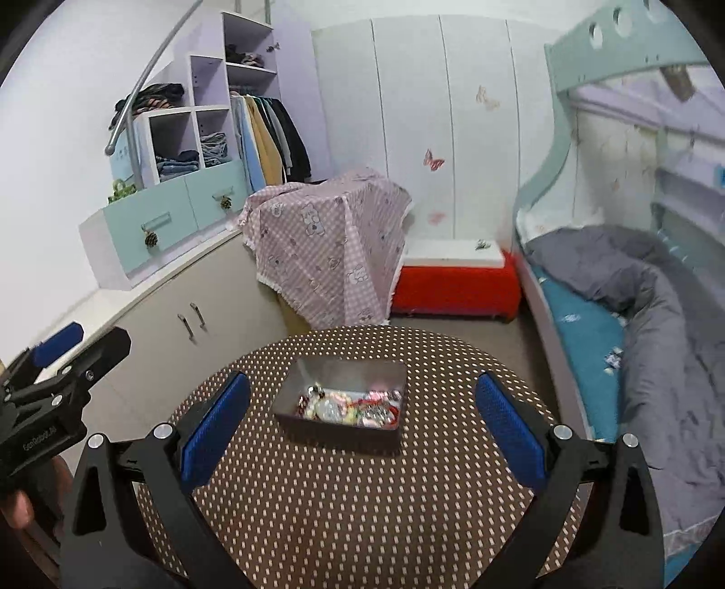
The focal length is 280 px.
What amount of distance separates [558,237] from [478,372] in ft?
4.01

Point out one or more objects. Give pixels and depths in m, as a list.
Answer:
- dotted table (363,499): 0.237 m

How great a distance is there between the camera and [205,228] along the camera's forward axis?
0.99m

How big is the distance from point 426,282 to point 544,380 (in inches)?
31.91

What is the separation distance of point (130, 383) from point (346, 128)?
1.65 meters

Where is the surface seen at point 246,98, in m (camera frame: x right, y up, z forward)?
(-0.559, 0.963, 1.037)

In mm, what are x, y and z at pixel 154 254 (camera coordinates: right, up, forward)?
(-717, 140, 771)

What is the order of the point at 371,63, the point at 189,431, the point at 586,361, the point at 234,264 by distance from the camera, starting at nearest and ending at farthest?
the point at 189,431 → the point at 586,361 → the point at 234,264 → the point at 371,63

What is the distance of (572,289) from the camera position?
36.52 inches

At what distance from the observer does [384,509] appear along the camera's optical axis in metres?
0.22

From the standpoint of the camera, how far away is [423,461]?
27.0 centimetres

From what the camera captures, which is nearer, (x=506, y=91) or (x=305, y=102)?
(x=506, y=91)

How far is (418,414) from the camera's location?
0.33 metres

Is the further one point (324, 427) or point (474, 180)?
point (474, 180)

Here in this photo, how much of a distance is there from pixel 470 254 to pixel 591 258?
667 mm

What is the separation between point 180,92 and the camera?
0.72m

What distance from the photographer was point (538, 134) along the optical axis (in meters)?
1.16

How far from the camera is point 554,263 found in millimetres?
1054
